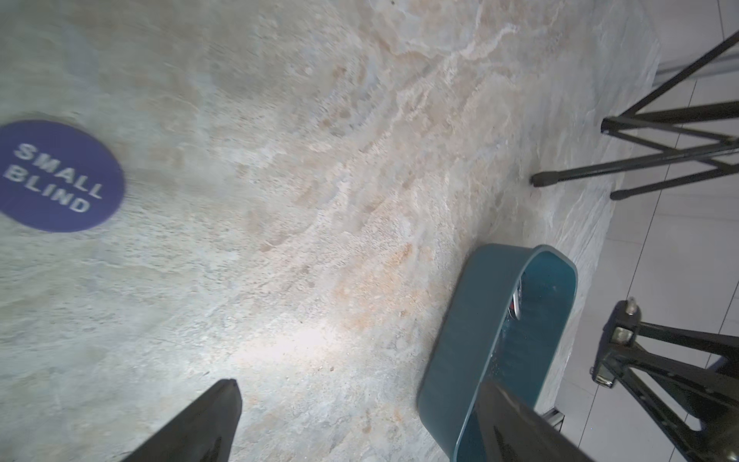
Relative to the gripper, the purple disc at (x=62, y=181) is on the left.
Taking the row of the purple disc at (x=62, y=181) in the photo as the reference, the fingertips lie below it.
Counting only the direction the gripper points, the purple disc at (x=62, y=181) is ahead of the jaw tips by 5.7 cm.
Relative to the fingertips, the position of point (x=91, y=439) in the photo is lower.
